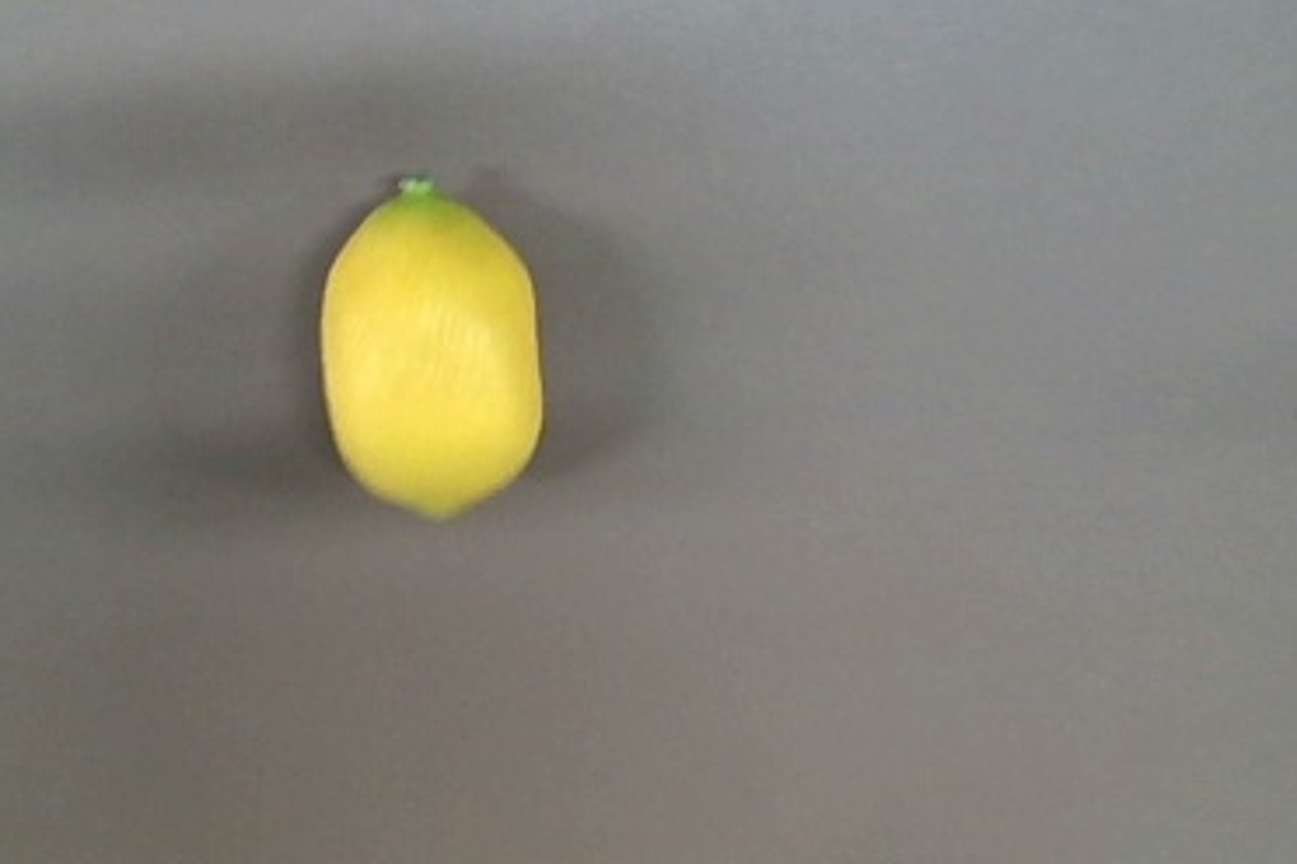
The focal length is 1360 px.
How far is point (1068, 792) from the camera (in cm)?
43.4
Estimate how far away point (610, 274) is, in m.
0.393
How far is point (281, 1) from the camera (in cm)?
37.4
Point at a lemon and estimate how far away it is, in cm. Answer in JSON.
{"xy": [428, 295], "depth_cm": 34.9}
